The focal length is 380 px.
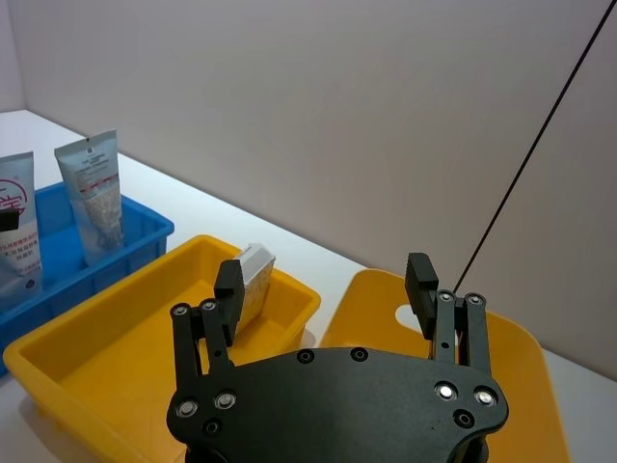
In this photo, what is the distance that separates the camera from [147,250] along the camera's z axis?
47.0 cm

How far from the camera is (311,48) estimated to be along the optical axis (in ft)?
1.734

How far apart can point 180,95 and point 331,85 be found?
0.922 feet

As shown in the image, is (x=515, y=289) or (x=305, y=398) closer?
(x=305, y=398)

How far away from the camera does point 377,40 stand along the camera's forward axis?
0.489 m

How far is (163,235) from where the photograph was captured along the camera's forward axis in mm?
474

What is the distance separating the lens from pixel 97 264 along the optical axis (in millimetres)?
403

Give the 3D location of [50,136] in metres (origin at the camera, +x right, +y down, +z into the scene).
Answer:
(-0.533, -0.196, 0.774)

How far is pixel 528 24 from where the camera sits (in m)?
0.417

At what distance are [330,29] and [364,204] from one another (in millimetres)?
254

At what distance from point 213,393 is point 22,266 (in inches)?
14.48

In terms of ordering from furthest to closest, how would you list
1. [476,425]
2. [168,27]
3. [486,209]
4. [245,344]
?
[168,27] > [486,209] > [245,344] > [476,425]

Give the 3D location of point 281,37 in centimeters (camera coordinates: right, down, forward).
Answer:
(-3.9, -27.8, 53.9)

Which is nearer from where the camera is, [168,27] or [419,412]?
[419,412]

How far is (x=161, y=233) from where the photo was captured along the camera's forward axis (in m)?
0.471

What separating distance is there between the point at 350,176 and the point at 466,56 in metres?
0.222

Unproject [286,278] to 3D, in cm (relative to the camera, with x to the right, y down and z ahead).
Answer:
(-2.6, 5.5, 44.9)

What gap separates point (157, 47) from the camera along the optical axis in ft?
2.082

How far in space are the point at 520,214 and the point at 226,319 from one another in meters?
0.478

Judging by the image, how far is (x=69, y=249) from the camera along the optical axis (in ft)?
1.666

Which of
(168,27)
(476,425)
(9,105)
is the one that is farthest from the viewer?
(9,105)

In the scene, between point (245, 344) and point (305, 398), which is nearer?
point (305, 398)

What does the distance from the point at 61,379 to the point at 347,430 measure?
1.200ft
